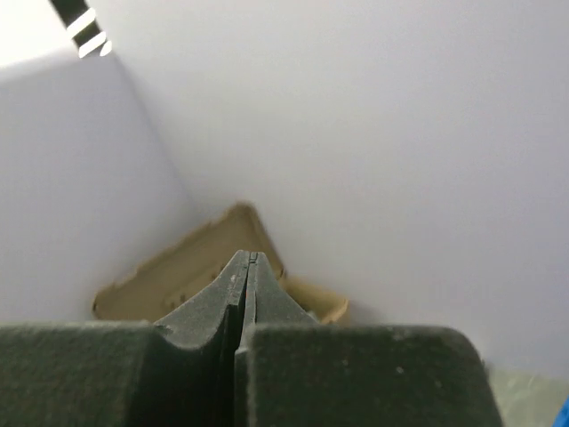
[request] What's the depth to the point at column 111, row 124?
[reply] 35.7in
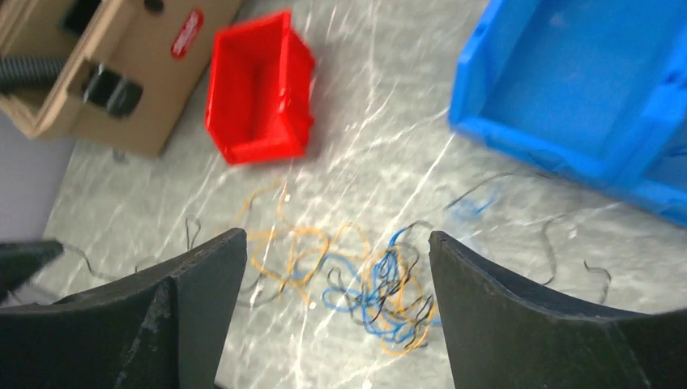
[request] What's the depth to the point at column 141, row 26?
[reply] 17.9in
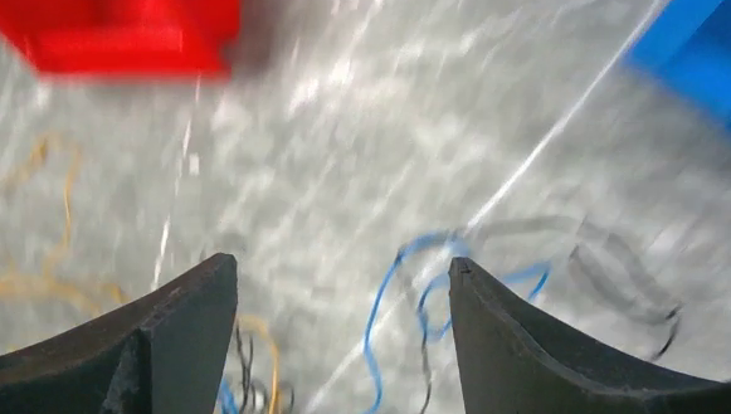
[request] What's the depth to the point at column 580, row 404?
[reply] 2.3in
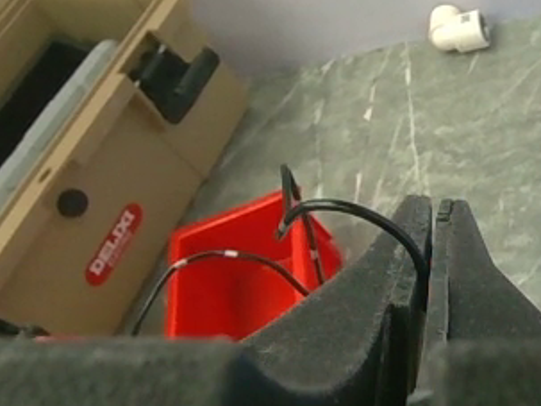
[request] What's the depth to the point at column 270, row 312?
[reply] 27.3in
